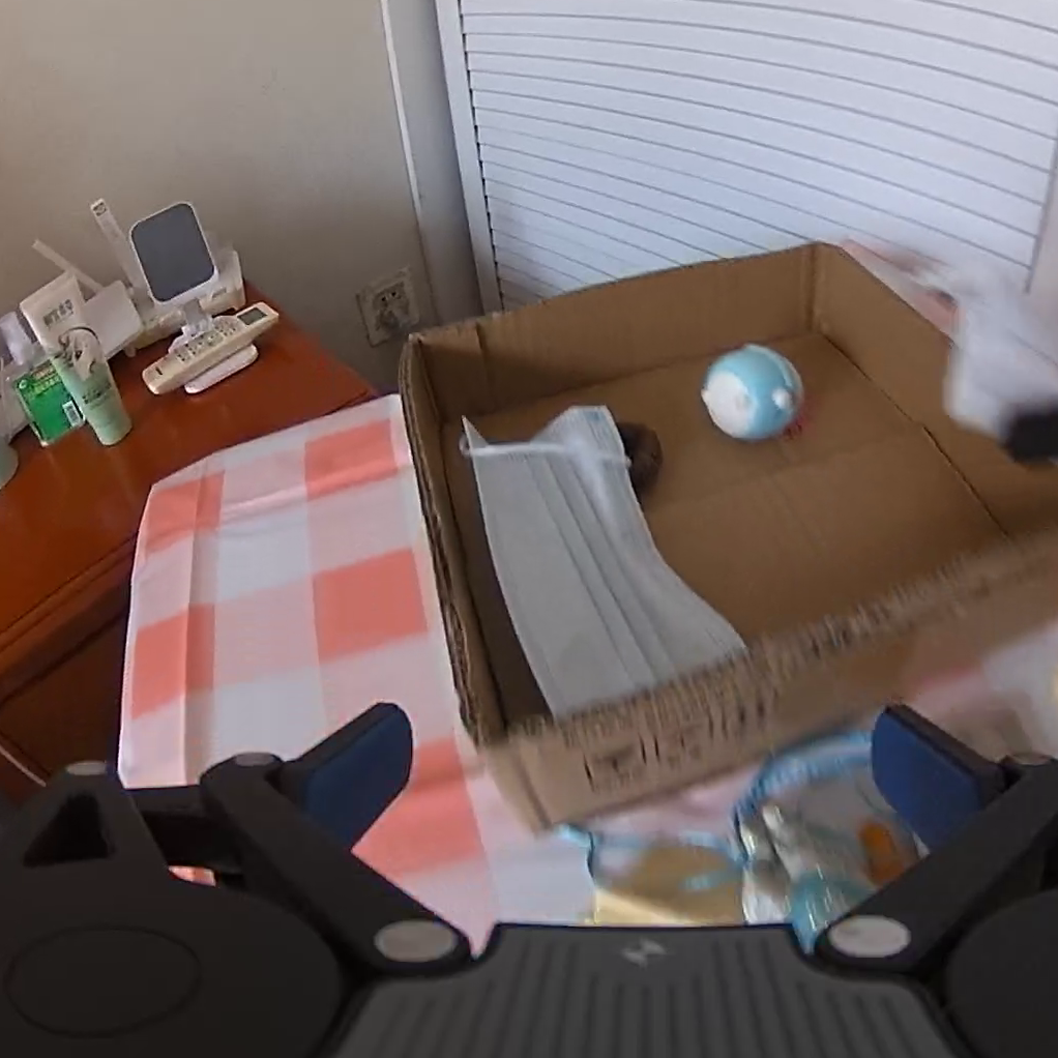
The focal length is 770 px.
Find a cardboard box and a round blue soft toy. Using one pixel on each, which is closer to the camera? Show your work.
Cardboard box: at (859, 654), depth ~ 25.6 cm
Round blue soft toy: at (753, 392), depth ~ 36.9 cm
Compare the depths: 25.6 < 36.9
Closer to the camera: cardboard box
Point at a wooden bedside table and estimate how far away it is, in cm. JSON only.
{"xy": [83, 499], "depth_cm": 50.7}
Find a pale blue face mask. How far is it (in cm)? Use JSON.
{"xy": [590, 551], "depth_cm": 33.0}
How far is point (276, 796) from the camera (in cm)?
8.0
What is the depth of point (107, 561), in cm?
46.1
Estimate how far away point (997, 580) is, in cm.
25.8
